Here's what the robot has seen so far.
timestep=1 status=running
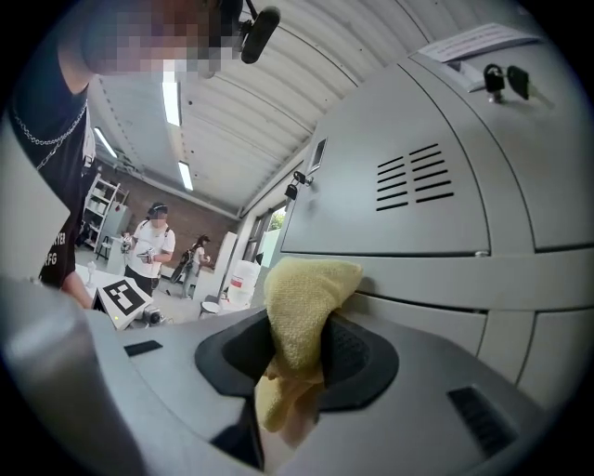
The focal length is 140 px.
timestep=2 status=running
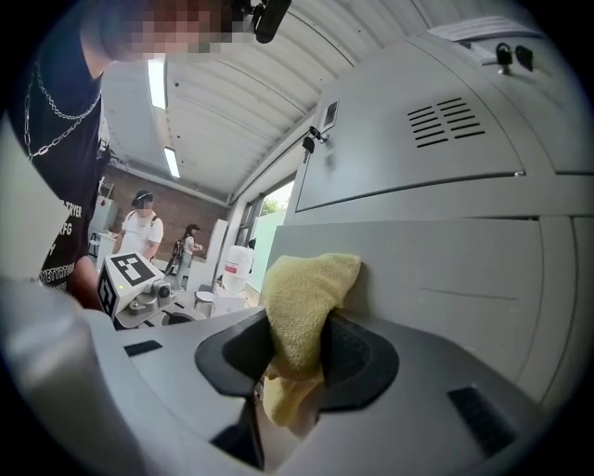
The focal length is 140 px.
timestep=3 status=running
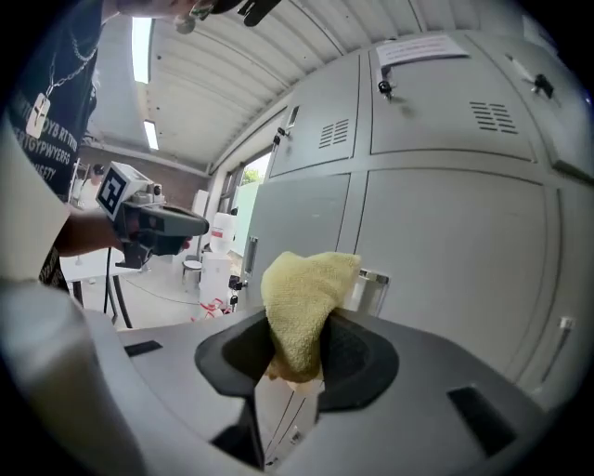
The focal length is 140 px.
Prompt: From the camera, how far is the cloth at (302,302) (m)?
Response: About 0.08 meters.

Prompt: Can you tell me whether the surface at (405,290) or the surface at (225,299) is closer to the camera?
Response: The surface at (405,290).

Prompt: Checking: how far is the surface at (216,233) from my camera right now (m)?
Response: About 1.45 meters.

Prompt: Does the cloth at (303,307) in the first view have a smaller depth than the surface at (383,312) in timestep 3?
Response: Yes.

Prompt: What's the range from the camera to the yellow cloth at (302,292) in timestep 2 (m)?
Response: About 0.08 meters.

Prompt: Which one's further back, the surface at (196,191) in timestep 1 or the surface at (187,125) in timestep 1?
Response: The surface at (196,191) in timestep 1.

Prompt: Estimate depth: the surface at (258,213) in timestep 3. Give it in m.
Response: About 0.37 meters.

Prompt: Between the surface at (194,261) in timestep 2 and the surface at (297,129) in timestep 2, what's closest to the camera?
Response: The surface at (297,129) in timestep 2.

